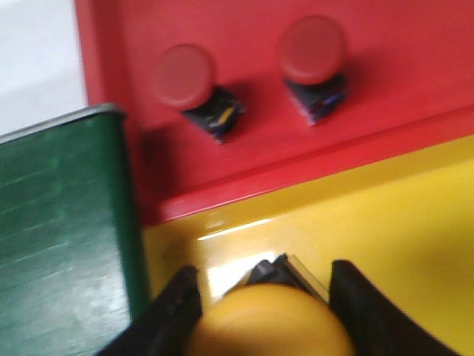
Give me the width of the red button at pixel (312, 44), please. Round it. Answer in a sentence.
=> The span of the red button at pixel (312, 44) from edge to edge is 0.03 metres.
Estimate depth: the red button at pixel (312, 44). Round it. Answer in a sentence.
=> The red button at pixel (312, 44) sits 0.24 metres from the camera.
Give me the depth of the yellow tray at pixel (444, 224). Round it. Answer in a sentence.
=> The yellow tray at pixel (444, 224) appears at a camera distance of 0.28 metres.
